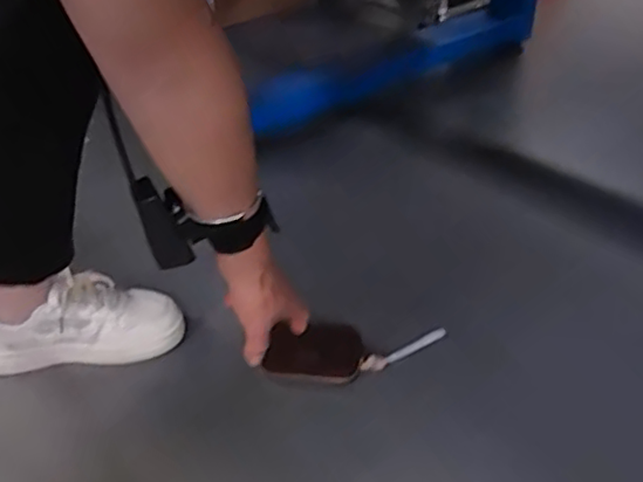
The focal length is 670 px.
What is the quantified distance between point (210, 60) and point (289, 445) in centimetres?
47.6

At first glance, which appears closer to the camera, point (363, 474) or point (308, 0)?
point (363, 474)

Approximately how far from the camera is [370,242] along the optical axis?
105.4 centimetres

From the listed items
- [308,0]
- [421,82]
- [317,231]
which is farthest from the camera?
[308,0]

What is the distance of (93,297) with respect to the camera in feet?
2.608

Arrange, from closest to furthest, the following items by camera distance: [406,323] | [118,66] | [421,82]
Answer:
[118,66] → [406,323] → [421,82]

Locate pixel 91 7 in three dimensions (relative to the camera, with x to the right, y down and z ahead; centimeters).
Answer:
(-11.1, -11.3, 32.7)

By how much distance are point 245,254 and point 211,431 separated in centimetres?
27.2

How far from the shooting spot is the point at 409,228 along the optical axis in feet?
3.454

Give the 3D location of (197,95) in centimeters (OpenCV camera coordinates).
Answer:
(-7.0, -8.2, 38.1)

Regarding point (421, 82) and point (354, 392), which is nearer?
point (354, 392)

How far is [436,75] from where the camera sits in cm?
156.1

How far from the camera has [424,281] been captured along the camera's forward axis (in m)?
0.991

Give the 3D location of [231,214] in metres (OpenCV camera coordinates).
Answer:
(-0.064, -0.019, 0.480)

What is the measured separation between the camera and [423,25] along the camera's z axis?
1.650 metres

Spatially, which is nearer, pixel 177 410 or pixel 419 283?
pixel 177 410

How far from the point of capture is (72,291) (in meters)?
0.786

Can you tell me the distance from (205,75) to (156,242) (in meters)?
0.195

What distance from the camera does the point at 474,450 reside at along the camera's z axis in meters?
0.700

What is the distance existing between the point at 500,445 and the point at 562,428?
0.085m

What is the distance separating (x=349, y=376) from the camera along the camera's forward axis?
750 millimetres

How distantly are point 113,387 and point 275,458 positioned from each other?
0.213 meters

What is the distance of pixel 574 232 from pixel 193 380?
614mm
